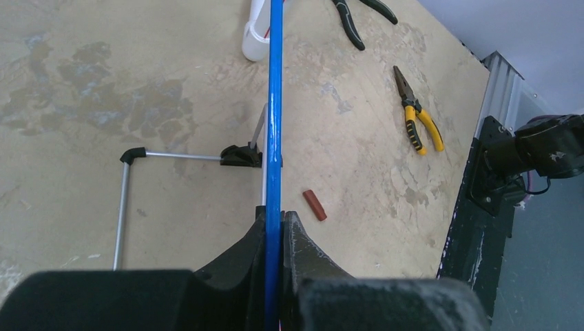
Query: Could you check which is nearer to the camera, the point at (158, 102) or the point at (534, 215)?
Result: point at (158, 102)
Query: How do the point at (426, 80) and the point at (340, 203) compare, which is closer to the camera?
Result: point at (340, 203)
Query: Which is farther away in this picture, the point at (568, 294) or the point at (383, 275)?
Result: point at (568, 294)
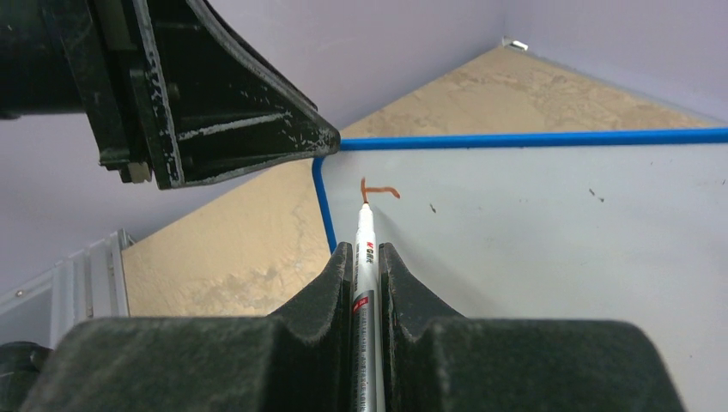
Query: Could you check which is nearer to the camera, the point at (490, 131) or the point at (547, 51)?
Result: point at (490, 131)
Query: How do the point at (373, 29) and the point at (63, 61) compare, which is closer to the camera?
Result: point at (63, 61)
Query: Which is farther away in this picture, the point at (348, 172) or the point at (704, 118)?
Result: point at (704, 118)
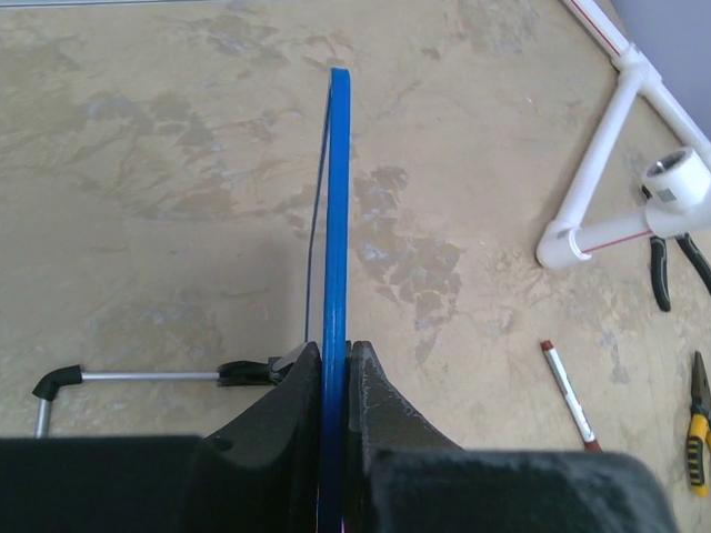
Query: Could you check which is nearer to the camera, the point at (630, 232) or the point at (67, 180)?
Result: point at (67, 180)
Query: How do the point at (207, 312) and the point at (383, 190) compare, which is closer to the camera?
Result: point at (207, 312)
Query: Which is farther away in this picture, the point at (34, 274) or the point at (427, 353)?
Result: point at (427, 353)
